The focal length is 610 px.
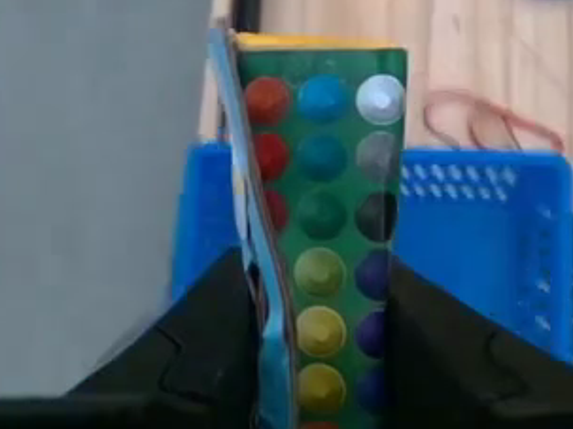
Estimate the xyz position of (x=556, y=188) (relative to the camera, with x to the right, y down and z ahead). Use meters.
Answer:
(0.100, -0.010, 0.232)

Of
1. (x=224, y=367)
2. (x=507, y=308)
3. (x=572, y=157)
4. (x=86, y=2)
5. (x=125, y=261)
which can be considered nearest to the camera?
(x=224, y=367)

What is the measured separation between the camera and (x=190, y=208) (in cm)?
26.3

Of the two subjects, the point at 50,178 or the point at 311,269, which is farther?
the point at 50,178

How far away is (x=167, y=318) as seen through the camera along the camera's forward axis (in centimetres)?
7.9

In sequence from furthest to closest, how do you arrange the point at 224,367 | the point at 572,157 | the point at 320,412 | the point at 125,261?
1. the point at 125,261
2. the point at 572,157
3. the point at 320,412
4. the point at 224,367

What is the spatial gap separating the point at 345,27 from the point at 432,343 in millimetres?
423

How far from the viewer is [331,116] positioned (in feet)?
0.275

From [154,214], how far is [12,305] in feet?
1.363

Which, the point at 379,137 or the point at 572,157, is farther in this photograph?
the point at 572,157

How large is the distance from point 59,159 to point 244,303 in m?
1.495

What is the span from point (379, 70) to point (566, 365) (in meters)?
0.042

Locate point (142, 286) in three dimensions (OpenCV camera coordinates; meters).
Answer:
(-0.324, 0.160, 1.368)

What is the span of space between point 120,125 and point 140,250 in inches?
12.14

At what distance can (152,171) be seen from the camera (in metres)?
1.406

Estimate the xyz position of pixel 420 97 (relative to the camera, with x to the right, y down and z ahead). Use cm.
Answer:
(9.6, -8.5, 44.4)

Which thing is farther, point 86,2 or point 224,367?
point 86,2

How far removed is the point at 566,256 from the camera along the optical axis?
0.228 meters

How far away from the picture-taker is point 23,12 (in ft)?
5.120

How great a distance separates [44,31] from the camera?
5.036 ft

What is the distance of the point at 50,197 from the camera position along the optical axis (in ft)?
4.785

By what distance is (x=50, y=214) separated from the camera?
1451 millimetres

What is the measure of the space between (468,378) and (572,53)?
42.2 centimetres
